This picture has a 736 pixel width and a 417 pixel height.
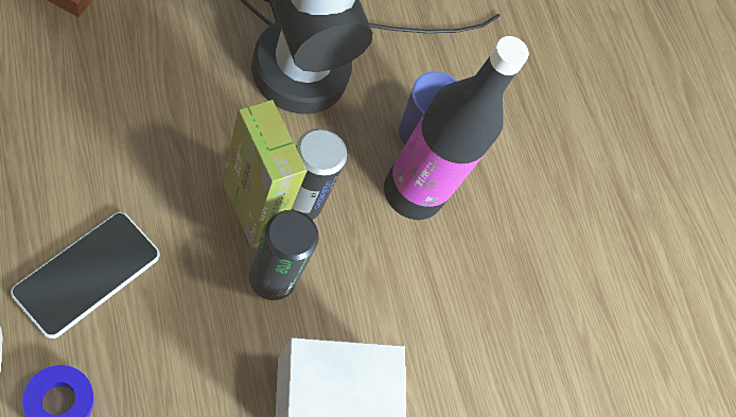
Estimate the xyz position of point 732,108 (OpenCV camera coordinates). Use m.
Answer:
(0.508, -0.139, 1.214)

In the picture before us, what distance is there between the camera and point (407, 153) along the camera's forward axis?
3.083ft

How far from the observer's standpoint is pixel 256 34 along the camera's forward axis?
107.1cm

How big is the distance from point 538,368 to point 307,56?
435 millimetres

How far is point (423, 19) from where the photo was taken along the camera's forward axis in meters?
1.145

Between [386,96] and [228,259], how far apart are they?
0.297 m

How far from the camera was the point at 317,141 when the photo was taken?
34.55 inches

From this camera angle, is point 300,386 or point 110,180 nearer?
point 300,386

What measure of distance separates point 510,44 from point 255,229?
333mm

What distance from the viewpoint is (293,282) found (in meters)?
0.896

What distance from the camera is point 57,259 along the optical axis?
89.1 centimetres

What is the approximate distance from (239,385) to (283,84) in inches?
13.84

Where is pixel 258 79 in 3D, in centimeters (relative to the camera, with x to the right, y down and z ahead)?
(-13.0, -15.3, 102.2)

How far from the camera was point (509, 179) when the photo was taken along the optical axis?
1.077 meters

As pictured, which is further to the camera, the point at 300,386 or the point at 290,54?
the point at 290,54

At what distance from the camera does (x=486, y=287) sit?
1.010 m
